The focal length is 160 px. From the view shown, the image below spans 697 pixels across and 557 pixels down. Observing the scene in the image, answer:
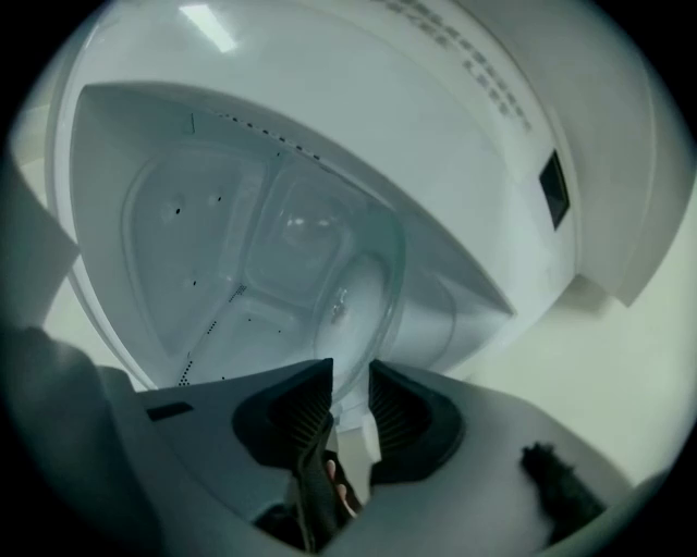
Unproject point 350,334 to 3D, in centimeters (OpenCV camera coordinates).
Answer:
(0.0, 6.1, 18.1)

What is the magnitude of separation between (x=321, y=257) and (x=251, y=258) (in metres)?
0.138

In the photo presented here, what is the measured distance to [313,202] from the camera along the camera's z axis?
24.1 cm

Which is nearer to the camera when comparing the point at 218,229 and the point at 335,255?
the point at 218,229

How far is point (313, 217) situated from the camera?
256 millimetres

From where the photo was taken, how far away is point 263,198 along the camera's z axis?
222 mm

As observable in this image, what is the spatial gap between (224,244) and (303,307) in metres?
0.209

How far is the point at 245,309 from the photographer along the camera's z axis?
0.304m

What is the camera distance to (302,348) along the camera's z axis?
29.9 cm

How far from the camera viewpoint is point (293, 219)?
10.02 inches

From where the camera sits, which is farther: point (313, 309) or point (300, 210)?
point (313, 309)

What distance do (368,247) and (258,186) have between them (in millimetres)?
179

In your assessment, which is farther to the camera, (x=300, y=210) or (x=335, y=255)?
(x=335, y=255)

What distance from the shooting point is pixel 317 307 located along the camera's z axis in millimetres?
335

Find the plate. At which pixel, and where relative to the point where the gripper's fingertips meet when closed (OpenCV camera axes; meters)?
(365, 293), offset (0.024, -0.039, 0.076)

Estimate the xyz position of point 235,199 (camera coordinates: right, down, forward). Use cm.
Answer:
(-14.9, -10.6, 17.6)

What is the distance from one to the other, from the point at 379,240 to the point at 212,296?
280 mm

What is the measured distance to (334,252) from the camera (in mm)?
300
